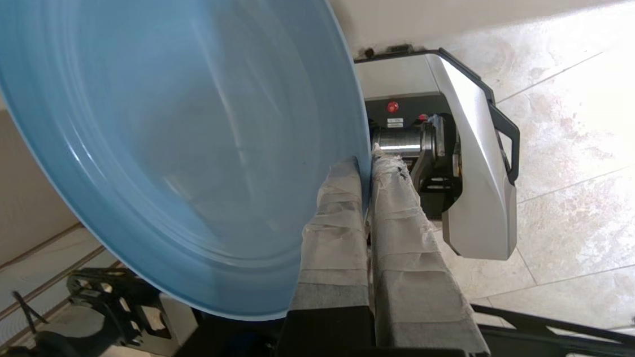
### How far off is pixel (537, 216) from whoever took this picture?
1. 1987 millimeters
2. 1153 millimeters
2

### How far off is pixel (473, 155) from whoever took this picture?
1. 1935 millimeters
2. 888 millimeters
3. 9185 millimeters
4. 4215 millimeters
2

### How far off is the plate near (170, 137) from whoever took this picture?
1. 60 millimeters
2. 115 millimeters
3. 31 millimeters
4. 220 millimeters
4

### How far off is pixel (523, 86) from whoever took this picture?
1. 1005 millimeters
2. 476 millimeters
1

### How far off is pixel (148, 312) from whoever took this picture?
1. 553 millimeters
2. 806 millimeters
1

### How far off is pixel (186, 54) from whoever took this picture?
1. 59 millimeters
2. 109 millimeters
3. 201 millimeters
3

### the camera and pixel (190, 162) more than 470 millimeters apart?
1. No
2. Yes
1

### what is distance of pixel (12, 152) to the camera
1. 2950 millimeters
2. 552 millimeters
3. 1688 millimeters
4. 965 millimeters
3

